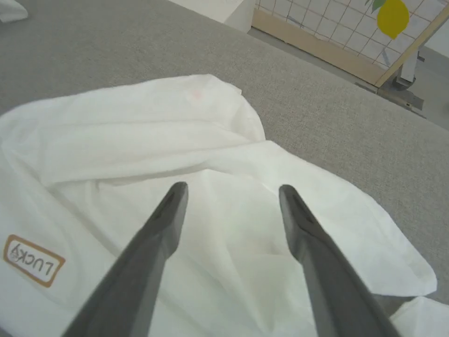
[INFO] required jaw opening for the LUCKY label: 0.022 metres
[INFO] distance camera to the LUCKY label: 0.165 metres
